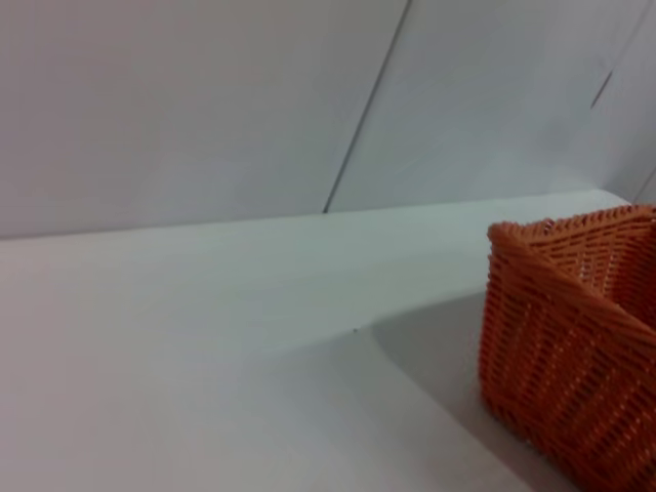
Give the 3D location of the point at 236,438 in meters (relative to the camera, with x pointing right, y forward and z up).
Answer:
(-0.039, 0.286, -0.086)

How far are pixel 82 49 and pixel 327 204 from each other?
24.4cm

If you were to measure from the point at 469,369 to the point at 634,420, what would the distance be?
0.400 feet

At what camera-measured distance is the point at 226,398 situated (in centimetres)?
30.4

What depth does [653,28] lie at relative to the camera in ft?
2.248

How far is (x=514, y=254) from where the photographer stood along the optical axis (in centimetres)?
31.4

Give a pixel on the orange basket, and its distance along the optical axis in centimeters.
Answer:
(574,350), 30.2 centimeters

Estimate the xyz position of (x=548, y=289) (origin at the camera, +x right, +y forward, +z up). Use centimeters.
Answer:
(10.9, 30.2, -2.0)

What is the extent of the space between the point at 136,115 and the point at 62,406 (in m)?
0.168

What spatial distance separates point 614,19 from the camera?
621 mm

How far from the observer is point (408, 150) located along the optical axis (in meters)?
0.536

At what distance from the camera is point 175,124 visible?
37.8cm

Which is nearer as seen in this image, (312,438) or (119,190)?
(312,438)

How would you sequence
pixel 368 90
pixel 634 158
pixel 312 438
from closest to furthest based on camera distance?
pixel 312 438 < pixel 368 90 < pixel 634 158

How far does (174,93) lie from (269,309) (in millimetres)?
138

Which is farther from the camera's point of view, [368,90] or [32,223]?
[368,90]

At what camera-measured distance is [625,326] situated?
0.912 feet

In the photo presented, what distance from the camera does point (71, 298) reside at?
329 millimetres
